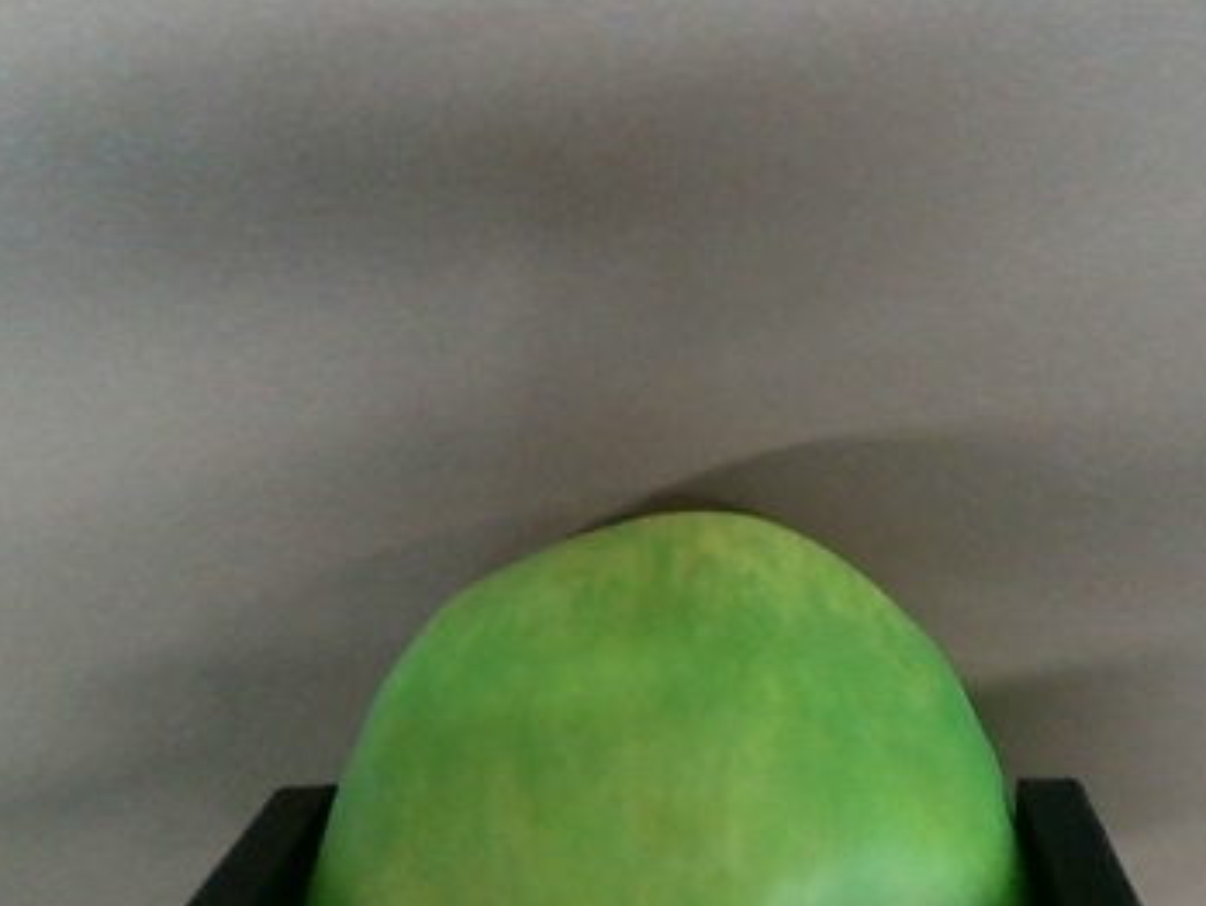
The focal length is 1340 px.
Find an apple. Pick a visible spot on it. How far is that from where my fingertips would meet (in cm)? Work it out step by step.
Where the fingertips would meet: pixel (680, 824), depth ~ 16.4 cm
Apple: pixel (665, 893), depth ~ 11.2 cm
Ahead = object depth - fingertip depth = 11.2 - 16.4 = -5.2 cm
Right of the fingertips ~ 0.2 cm
Down from the fingertips ~ -1.3 cm
Total distance = sqrt(ahead**2 + right**2 + down**2) = sqrt((-5.2)**2 + 0.2**2 + (-1.3)**2) = 5.4 cm
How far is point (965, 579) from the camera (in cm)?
17.0
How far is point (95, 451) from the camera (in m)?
0.165
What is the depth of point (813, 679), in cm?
12.8
